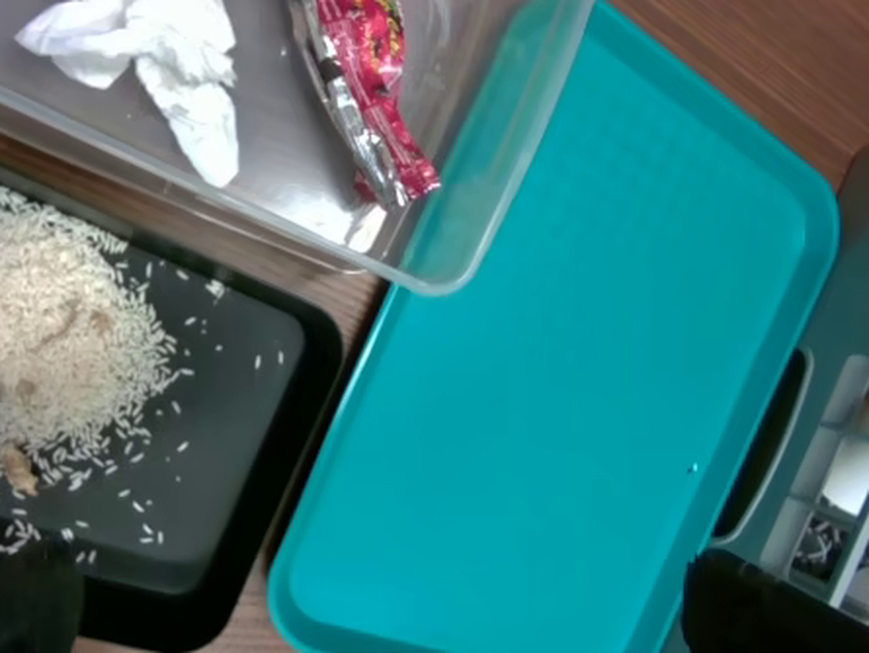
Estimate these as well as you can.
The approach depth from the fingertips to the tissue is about 8.4 inches.
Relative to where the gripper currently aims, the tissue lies 3.4 inches to the left and 2.9 inches up.
